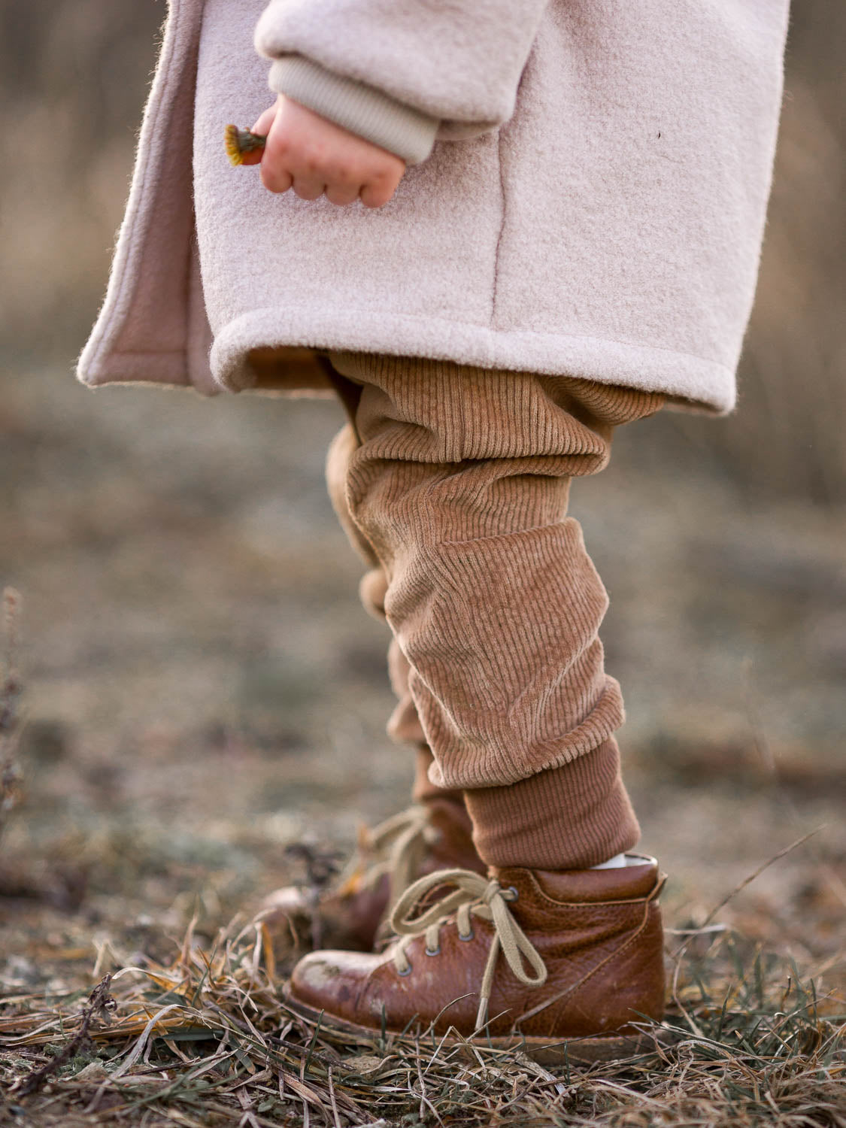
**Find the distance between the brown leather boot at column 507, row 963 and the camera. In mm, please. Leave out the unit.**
697

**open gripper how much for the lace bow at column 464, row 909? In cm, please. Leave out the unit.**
7

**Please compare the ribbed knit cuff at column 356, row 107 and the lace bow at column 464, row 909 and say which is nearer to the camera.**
ribbed knit cuff

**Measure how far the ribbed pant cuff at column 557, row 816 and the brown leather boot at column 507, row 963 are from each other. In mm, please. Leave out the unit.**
70

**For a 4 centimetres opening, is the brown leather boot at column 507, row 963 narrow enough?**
Nope.

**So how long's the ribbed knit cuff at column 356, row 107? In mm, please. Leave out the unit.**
69

